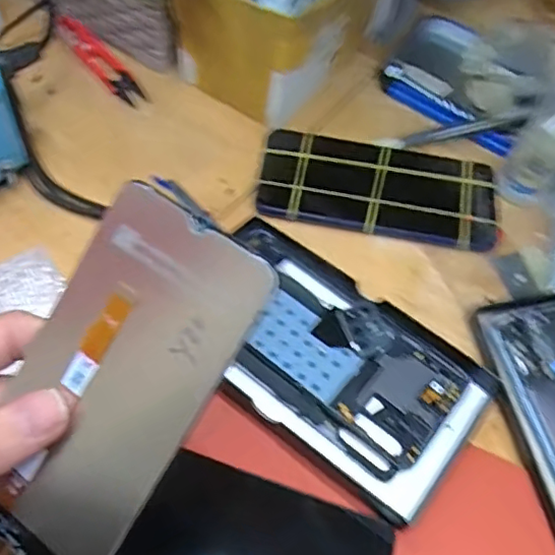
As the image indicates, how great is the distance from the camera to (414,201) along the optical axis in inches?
16.17

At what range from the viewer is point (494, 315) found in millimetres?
367

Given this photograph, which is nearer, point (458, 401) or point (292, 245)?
point (458, 401)

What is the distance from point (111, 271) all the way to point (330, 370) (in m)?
0.161

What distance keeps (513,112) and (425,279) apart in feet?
0.495

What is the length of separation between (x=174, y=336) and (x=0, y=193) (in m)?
0.246

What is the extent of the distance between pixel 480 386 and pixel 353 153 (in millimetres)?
181

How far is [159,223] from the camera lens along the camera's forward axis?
0.217 metres

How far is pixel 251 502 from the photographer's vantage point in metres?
0.284

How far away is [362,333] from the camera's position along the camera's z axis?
350 mm

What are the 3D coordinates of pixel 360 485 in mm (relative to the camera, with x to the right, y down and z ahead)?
(41, 104, 300)

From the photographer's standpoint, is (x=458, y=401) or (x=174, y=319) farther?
(x=458, y=401)

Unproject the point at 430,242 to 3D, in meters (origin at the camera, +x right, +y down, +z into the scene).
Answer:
(0.099, -0.022, 0.401)

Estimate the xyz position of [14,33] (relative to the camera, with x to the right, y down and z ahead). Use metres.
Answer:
(-0.201, -0.186, 0.460)

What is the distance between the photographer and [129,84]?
44.9cm

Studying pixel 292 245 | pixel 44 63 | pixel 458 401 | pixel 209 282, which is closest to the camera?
pixel 209 282

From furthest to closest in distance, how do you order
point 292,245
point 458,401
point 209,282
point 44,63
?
point 44,63 → point 292,245 → point 458,401 → point 209,282

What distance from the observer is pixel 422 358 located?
34.9cm

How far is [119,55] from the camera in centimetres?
46.7

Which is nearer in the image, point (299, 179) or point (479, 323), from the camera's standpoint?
point (479, 323)

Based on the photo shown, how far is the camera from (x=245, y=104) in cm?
44.3

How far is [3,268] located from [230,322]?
8.36 inches

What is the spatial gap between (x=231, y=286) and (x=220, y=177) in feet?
0.729
